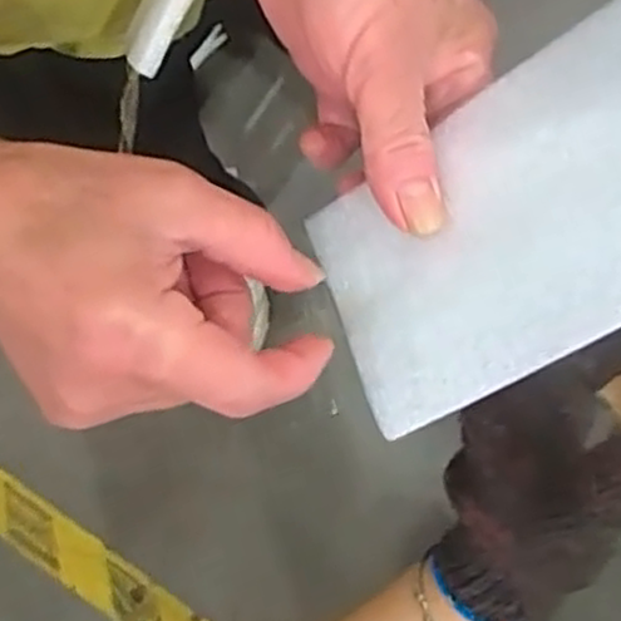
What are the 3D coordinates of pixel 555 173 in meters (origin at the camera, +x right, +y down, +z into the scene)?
(0.067, -0.037, 0.241)

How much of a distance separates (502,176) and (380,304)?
53 mm

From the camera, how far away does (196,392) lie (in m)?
0.237

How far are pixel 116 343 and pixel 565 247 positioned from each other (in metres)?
0.120

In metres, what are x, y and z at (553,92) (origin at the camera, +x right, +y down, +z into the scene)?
(0.068, -0.061, 0.245)

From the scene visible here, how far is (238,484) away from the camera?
109.3 centimetres

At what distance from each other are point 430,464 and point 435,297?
837 mm

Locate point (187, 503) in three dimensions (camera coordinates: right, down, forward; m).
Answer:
(-0.146, 0.231, 1.083)

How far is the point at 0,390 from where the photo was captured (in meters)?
1.155

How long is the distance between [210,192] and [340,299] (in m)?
0.055

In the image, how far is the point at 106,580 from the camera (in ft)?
3.551

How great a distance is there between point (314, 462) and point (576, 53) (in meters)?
0.896

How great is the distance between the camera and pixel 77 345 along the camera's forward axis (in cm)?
22.6

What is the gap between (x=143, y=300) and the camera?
22.7 cm

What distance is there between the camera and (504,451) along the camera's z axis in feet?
1.051

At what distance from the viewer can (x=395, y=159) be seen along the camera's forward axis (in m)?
0.256

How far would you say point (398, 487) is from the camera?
1075mm

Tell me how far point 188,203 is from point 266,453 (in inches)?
34.76
